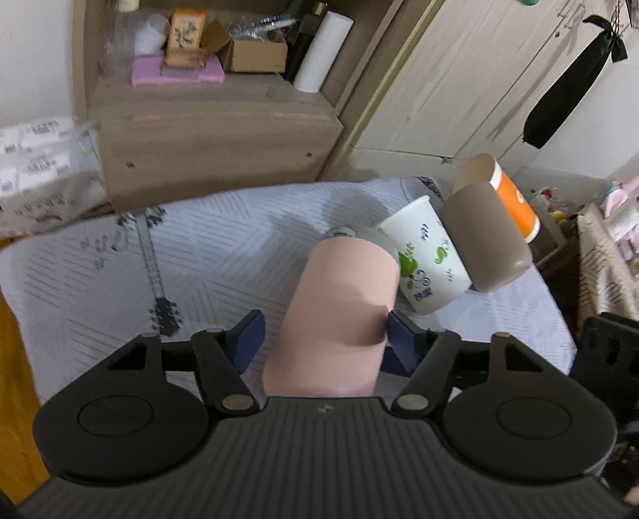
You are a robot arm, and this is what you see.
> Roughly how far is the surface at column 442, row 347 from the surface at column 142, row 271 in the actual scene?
roughly 178 mm
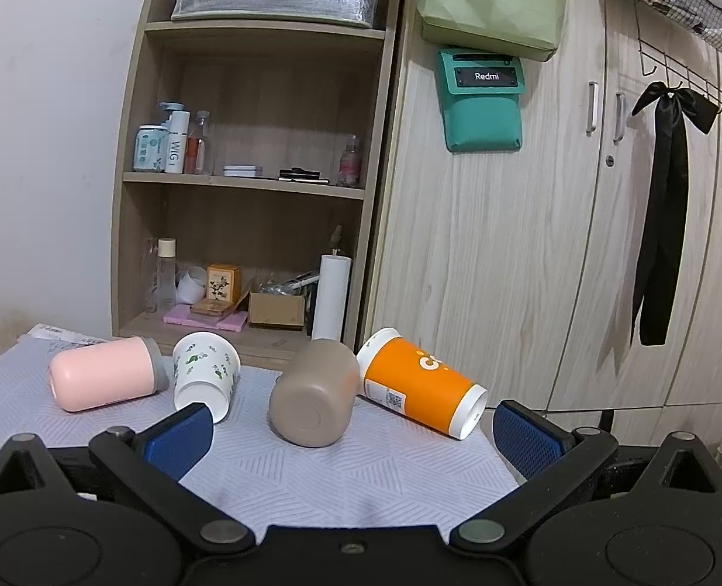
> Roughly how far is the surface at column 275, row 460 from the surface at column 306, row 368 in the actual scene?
roughly 89 mm
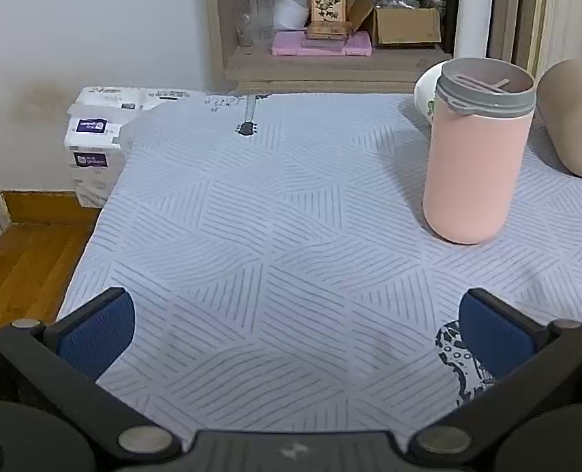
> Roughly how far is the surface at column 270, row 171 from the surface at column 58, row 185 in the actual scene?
roughly 1227 mm
